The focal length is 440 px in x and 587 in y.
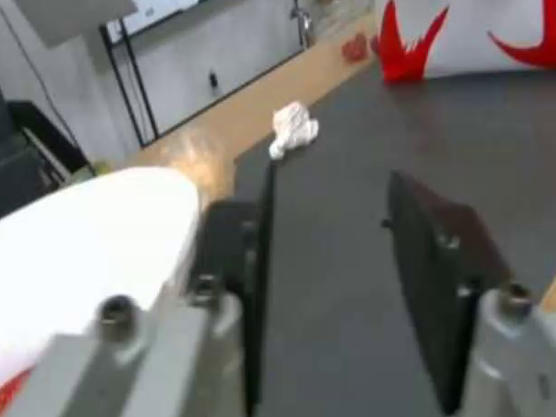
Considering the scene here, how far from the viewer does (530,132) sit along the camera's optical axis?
0.375 meters

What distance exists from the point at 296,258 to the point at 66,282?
17.2 centimetres

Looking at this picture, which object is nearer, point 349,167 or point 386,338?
point 386,338

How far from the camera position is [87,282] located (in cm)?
32.9

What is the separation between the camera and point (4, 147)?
0.595m

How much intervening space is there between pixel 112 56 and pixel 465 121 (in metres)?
2.542

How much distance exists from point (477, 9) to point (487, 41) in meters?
0.031

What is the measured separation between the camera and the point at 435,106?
485mm

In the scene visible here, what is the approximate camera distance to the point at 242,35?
10.973 feet

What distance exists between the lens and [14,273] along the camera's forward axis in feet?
1.067

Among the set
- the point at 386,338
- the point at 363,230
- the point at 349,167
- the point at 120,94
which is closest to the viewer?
the point at 386,338

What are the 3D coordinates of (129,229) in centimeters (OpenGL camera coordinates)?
(-10.4, -1.1, -31.5)

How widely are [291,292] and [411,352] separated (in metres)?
0.103

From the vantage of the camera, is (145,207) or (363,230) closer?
(145,207)

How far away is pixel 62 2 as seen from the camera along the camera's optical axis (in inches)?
68.40

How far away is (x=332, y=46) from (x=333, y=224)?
56.9 centimetres

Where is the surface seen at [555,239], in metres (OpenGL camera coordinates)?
(0.175, -0.015, -0.270)

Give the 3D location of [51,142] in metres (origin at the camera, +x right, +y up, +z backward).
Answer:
(-1.069, 0.236, -2.120)

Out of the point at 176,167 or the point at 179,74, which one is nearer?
the point at 176,167

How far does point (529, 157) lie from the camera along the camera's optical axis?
347 mm

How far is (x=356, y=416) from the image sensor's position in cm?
22.6

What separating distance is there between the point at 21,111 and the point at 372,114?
2096 millimetres

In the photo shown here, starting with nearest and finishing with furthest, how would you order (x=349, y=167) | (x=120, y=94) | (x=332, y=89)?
(x=349, y=167) → (x=332, y=89) → (x=120, y=94)
